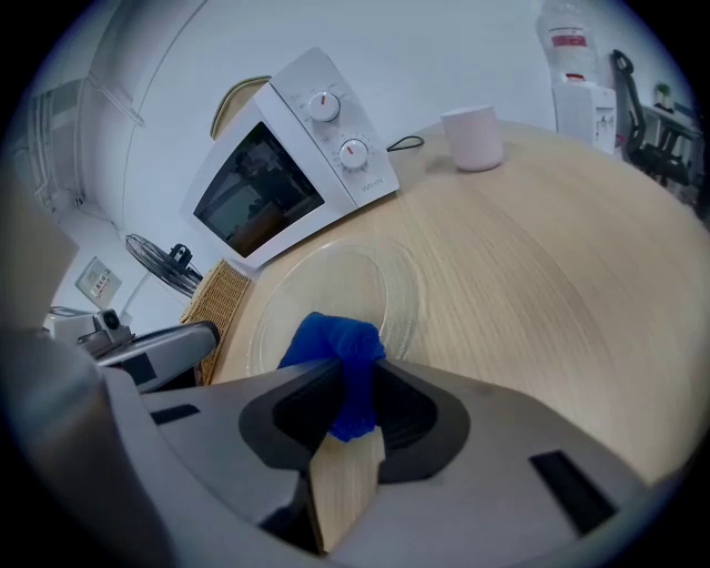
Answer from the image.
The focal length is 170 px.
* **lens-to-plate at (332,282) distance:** 21.9 centimeters.
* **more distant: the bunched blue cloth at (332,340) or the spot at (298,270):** The spot at (298,270).
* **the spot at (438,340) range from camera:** 11.2 centimeters.
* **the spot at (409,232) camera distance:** 20.0 centimeters.
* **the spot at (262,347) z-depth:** 21.4 centimeters.
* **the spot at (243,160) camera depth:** 21.2 centimeters.
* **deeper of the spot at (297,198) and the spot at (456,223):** The spot at (297,198).
